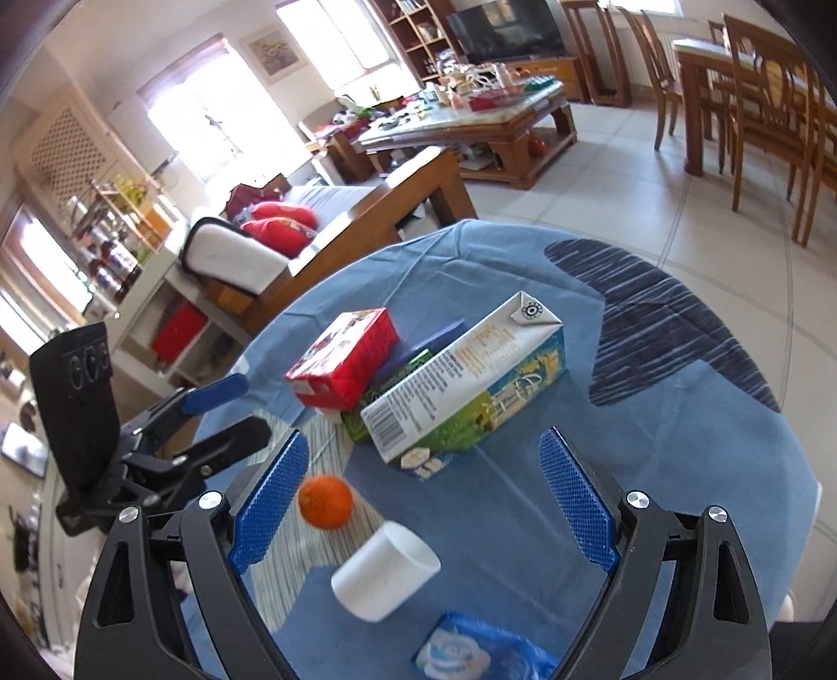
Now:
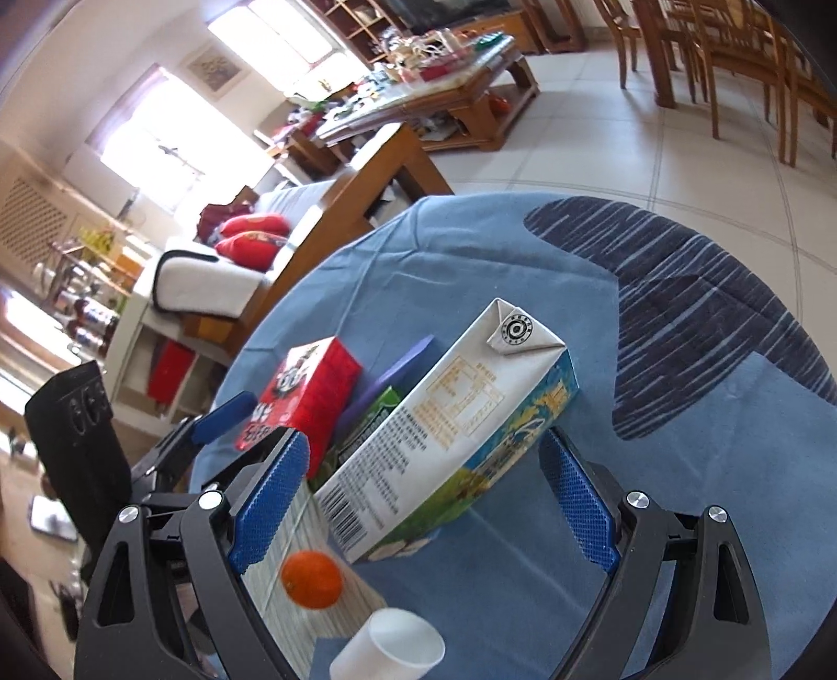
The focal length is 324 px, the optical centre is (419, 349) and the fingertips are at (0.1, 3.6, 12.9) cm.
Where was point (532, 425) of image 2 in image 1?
[533, 377]
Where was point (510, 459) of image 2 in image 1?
[514, 404]
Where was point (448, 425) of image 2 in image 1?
[479, 363]
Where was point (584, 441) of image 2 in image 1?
[566, 403]
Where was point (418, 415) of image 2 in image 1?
[458, 356]
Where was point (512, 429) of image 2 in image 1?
[521, 372]
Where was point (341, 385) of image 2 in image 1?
[384, 346]
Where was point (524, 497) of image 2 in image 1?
[519, 440]
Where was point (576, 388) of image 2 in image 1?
[565, 366]
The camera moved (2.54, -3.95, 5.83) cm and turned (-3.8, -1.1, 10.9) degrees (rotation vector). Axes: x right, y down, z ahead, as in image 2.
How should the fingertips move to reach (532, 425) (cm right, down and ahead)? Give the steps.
Match in image 1: (533, 377)
Lens distortion: small
Corrected for the turn = (533, 377) rotated by (3.8, 1.1, -10.9) degrees = (541, 333)
Shift in y = 333 - 425 = -92 px
Pixels from centre = 333 - 349 = -16 px
Depth = (focal length · move down - pixels from centre · move ahead) / shift = (324 · (-3.95) - (-16) · 5.83) / (-92) = (-1279.8 - (-93.28)) / (-92) = -1186.52 / (-92) = 12.9 cm
Right of the camera ≈ 4.8 cm
Down from the camera ≈ 3.2 cm
Offset = (right, down, depth) - fingertips = (4.8, 3.2, 12.9) - (0.1, 3.6, 12.9) = (4.7, -0.4, 0.0) cm
Would the fingertips close on that exact spot? maybe
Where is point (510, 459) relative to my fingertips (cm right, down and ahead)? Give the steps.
Match in image 1: (514, 404)
Lens distortion: small
Corrected for the turn = (514, 404) rotated by (3.8, 1.1, -10.9) degrees = (527, 363)
Shift in y = 363 - 459 = -96 px
Pixels from centre = 363 - 349 = 14 px
Depth = (focal length · move down - pixels from centre · move ahead) / shift = (324 · (-3.95) - 14 · 5.83) / (-96) = (-1279.8 - 81.62) / (-96) = -1361.42 / (-96) = 14.2 cm
Right of the camera ≈ 4.2 cm
Down from the camera ≈ 5.2 cm
Offset = (right, down, depth) - fingertips = (4.2, 5.2, 14.2) - (0.1, 3.6, 12.9) = (4.1, 1.6, 1.3) cm
Would the fingertips close on that exact spot? maybe
